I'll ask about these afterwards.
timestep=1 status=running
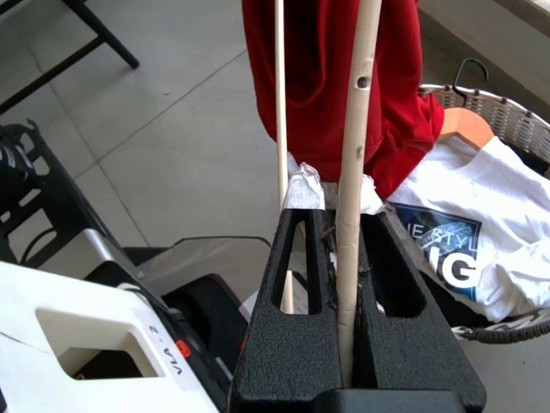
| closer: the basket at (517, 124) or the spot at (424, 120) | The spot at (424, 120). |
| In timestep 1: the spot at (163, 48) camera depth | 124.6 centimetres. |
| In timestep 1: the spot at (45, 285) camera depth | 33.9 centimetres. |
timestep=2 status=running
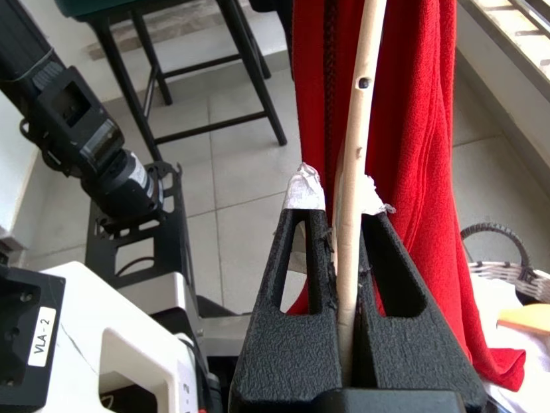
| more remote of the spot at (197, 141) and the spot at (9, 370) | The spot at (197, 141). |
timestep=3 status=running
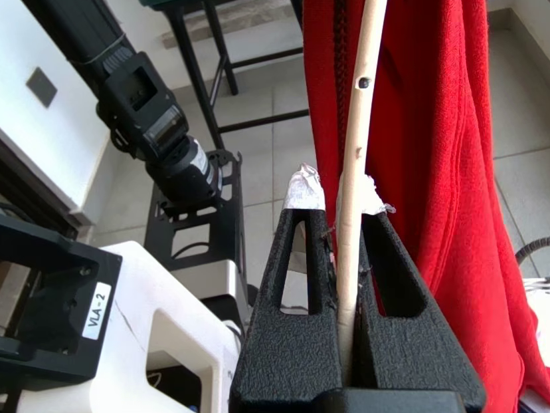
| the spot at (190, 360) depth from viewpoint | 44.8 centimetres. |
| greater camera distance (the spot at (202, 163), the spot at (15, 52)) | The spot at (15, 52). |
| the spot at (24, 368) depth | 25.5 centimetres. |
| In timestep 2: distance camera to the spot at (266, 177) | 131.4 centimetres. |
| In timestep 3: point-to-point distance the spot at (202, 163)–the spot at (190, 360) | 29.0 centimetres. |
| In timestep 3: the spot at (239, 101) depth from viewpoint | 162.2 centimetres. |
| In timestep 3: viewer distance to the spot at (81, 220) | 137.3 centimetres. |
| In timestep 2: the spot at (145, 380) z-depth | 44.7 centimetres. |
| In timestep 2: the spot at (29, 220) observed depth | 137.5 centimetres. |
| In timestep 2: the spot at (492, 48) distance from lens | 109.8 centimetres. |
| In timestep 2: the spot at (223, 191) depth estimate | 132.7 centimetres. |
